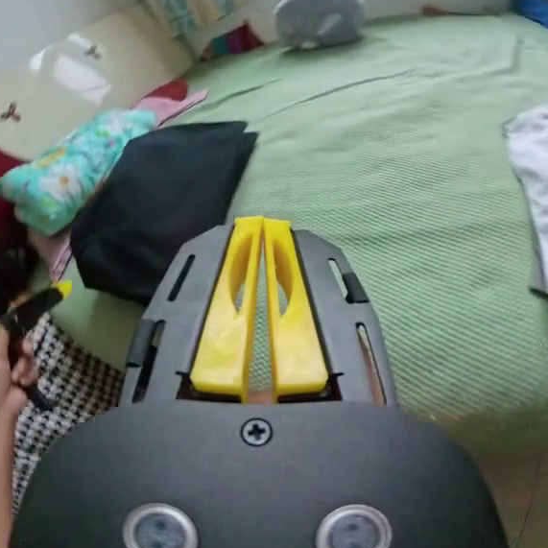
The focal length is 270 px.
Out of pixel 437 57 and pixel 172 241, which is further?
pixel 437 57

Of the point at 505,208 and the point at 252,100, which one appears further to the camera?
the point at 252,100

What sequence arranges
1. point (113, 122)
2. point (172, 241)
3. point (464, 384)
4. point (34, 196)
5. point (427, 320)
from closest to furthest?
point (464, 384) < point (427, 320) < point (172, 241) < point (34, 196) < point (113, 122)

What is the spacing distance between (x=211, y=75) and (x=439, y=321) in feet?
4.810

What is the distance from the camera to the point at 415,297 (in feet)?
0.955

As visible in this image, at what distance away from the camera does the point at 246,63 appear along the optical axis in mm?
1065

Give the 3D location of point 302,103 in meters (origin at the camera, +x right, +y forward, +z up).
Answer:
(0.079, 0.608, 0.442)

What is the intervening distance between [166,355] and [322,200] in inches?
15.37

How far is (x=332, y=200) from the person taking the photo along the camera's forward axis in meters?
0.410

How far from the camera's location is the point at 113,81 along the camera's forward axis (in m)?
0.933

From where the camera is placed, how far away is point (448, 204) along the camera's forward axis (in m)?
0.321

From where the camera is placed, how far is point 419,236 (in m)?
0.323

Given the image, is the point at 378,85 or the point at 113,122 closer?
the point at 378,85

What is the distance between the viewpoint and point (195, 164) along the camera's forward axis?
0.449 m

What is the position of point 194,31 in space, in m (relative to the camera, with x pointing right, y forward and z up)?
(-0.476, 1.117, 1.404)

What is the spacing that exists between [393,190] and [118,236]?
451 mm

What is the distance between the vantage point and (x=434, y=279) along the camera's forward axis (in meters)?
0.290

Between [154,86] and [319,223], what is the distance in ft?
4.508

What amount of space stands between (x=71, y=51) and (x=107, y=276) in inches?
48.07

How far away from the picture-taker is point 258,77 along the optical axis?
87.1 cm

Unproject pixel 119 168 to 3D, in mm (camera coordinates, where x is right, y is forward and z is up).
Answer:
(-306, 448, 198)

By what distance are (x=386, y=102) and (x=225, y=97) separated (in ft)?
2.118

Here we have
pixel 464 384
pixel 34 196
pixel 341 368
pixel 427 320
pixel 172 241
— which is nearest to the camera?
pixel 341 368
